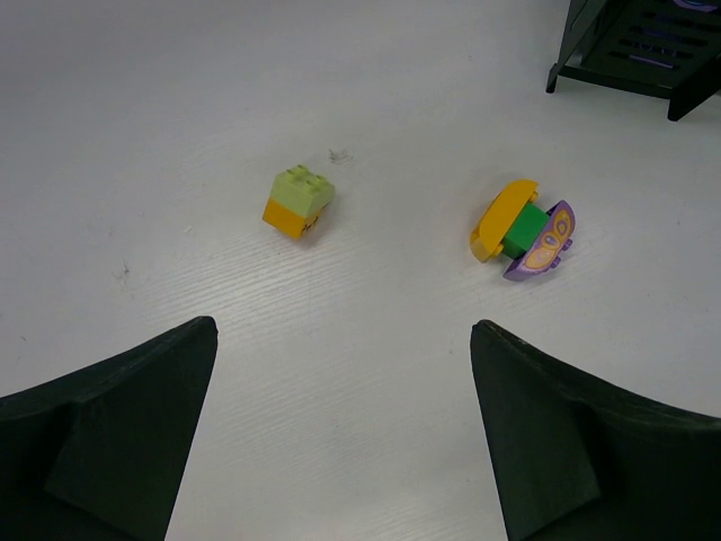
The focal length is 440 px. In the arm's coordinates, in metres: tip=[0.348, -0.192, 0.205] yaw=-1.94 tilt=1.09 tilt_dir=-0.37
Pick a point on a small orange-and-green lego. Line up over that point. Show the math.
Small orange-and-green lego: pixel (301, 194)
Where the gripper would land: (352, 351)
Offset right in the picture ≈ -0.034 m
Offset up in the picture ≈ 0.105 m
Picture right, in the arm's axes = (cos(yaw), sin(yaw)) = (cos(-1.94), sin(-1.94)) = (-0.361, -0.933)
Picture up, in the arm's axes = (-sin(yaw), cos(yaw)) = (0.933, -0.361)
Move = offset right * picture right + offset up * picture up = -0.034 * (-0.361, -0.933) + 0.105 * (0.933, -0.361) = (0.110, -0.006) m
Target = tip + move = (0.348, -0.192) + (0.110, -0.006) = (0.458, -0.198) m
Length of the move = sqrt(0.110^2 + (-0.006)^2) = 0.110 m
Lined up before the move (within 0.02 m)? 0.110 >= 0.02, so no
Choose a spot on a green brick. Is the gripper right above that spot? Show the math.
Green brick: pixel (532, 220)
Where the gripper would land: (352, 351)
Offset right in the picture ≈ 0.129 m
Offset up in the picture ≈ 0.090 m
Picture right, in the arm's axes = (cos(yaw), sin(yaw)) = (cos(-1.94), sin(-1.94)) = (-0.361, -0.933)
Picture up, in the arm's axes = (-sin(yaw), cos(yaw)) = (0.933, -0.361)
Move = offset right * picture right + offset up * picture up = 0.129 * (-0.361, -0.933) + 0.090 * (0.933, -0.361) = (0.037, -0.153) m
Target = tip + move = (0.348, -0.192) + (0.037, -0.153) = (0.385, -0.345) m
Length of the move = sqrt(0.037^2 + (-0.153)^2) = 0.157 m
Lined up (within 0.02 m)? 0.157 >= 0.02, so no
